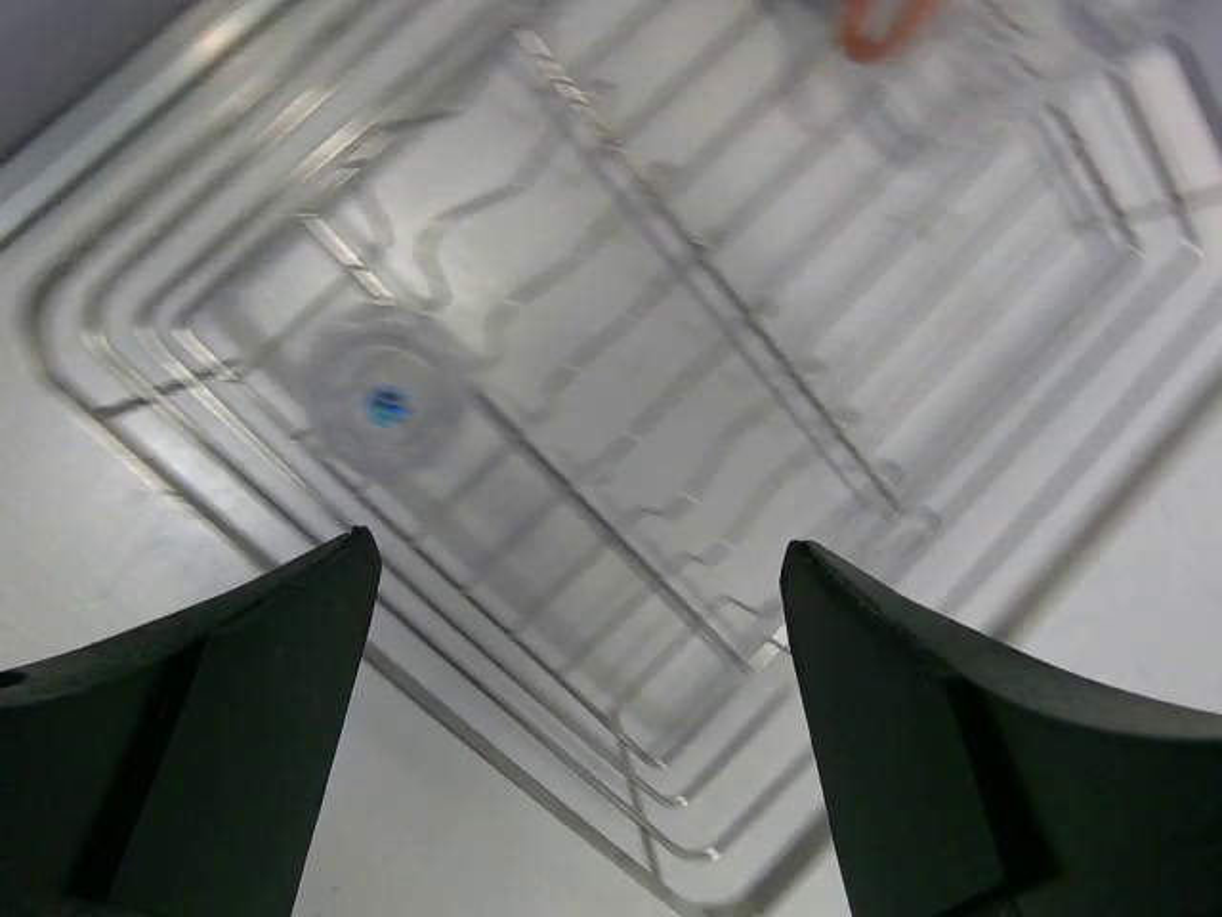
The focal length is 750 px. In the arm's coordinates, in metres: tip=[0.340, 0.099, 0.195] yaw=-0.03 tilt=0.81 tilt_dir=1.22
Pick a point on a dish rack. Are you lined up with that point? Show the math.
Dish rack: pixel (583, 297)
Where the gripper would land if lowered straight down: (463, 451)
Gap right in the picture ≈ 0.053 m
Gap up in the picture ≈ 0.068 m
Picture right, in the arm's axes = (cos(yaw), sin(yaw)) = (cos(-0.03), sin(-0.03)) = (1.000, -0.030)
Picture up, in the arm's axes = (-sin(yaw), cos(yaw)) = (0.030, 1.000)
Move = gap right × picture right + gap up × picture up = 0.053 × (1.000, -0.030) + 0.068 × (0.030, 1.000) = (0.055, 0.066) m
Target = tip + move = (0.340, 0.099) + (0.055, 0.066) = (0.395, 0.165) m
Length of the move = √(0.055² + 0.066²) = 0.086 m
Lined up (within 0.02 m)? 0.086 ≥ 0.02, so no
